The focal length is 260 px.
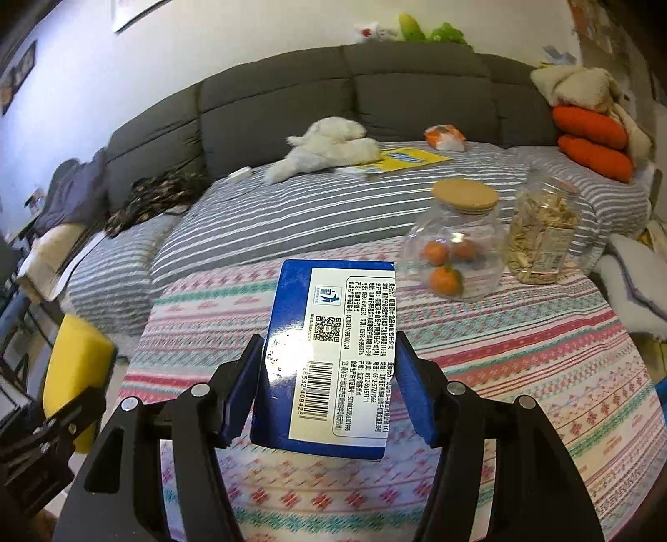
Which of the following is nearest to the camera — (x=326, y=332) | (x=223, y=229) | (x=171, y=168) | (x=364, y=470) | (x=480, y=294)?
(x=326, y=332)

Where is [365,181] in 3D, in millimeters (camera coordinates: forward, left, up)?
(466, -70, 181)

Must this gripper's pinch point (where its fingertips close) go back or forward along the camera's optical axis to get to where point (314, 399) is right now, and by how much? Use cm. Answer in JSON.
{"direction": "back", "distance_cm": 3.6}

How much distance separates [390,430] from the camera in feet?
0.647

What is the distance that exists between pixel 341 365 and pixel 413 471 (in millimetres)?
159

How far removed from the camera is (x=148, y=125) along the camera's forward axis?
0.749 meters

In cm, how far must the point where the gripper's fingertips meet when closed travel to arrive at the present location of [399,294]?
21.7

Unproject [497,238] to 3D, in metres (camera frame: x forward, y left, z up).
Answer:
(0.260, -0.204, 0.045)

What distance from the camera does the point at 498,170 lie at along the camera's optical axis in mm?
469

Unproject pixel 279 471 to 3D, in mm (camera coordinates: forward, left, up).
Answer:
(182, 44, -179)

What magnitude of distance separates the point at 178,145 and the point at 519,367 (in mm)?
1124

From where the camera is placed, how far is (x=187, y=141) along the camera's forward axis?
0.767 metres

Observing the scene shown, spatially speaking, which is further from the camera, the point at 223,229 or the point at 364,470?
the point at 223,229

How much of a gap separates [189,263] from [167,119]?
30.36 inches

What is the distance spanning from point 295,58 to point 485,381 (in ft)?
3.534

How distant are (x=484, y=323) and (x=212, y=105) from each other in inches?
41.60

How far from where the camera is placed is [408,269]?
0.359m

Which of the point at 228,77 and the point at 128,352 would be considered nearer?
the point at 128,352

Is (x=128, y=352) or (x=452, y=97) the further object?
(x=452, y=97)

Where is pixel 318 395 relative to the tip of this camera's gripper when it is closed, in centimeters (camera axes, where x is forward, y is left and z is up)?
(-3.6, 0.5, -1.1)

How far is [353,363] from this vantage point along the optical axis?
99 millimetres

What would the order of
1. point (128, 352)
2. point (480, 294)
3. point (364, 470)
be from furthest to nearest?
point (128, 352) → point (480, 294) → point (364, 470)

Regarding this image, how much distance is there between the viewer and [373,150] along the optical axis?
56.3 cm

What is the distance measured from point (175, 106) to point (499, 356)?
1230 millimetres

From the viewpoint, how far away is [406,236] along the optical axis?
1.366ft

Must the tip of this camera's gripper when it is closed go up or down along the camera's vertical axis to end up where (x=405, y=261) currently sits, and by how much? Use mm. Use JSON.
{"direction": "up", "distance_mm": 58}

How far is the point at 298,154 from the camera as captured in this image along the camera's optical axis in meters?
0.562
